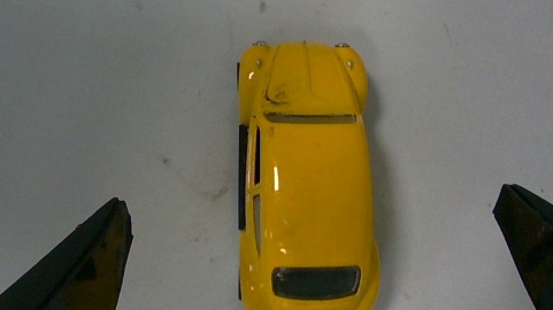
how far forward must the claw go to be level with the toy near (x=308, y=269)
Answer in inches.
0.5 inches.
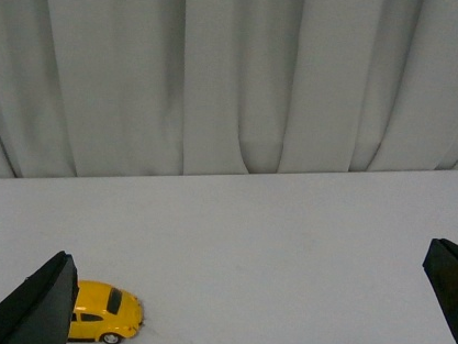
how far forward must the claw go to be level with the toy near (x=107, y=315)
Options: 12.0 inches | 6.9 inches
6.9 inches
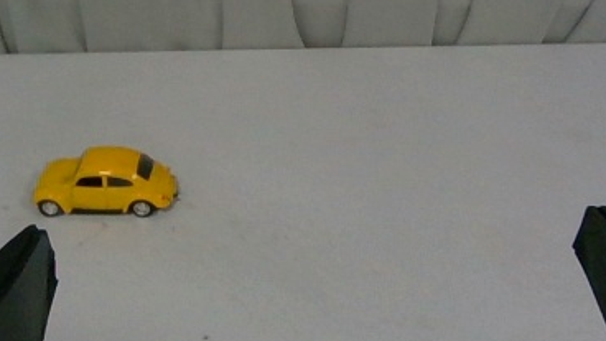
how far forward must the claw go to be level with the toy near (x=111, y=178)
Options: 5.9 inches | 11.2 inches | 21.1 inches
11.2 inches
